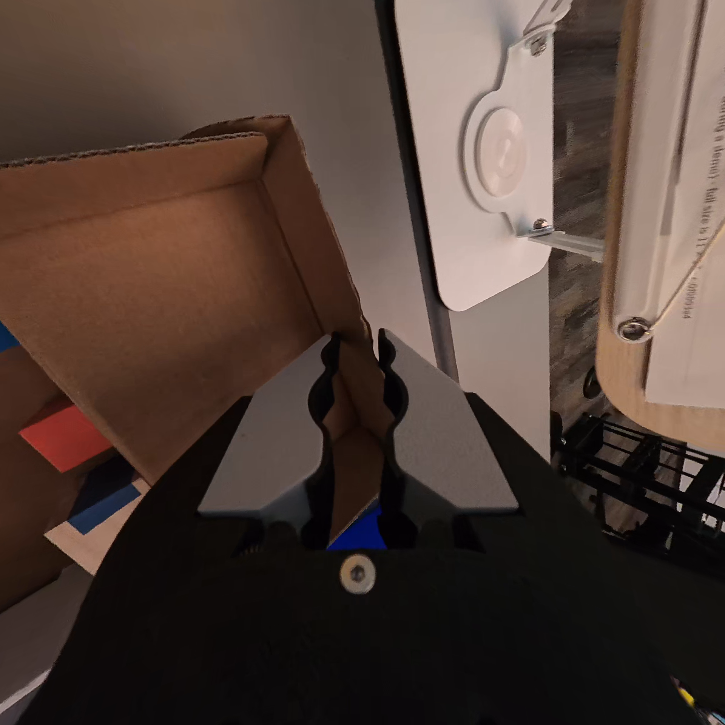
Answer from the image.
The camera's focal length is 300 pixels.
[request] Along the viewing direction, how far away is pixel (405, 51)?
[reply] ~7.6 in
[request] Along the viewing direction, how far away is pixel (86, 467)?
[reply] ~6.2 in
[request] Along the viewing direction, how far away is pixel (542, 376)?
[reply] ~15.1 in
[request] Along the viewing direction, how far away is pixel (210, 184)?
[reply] ~4.6 in
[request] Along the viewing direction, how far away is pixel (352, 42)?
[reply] ~7.1 in
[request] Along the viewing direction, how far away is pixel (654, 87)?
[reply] ~3.9 in
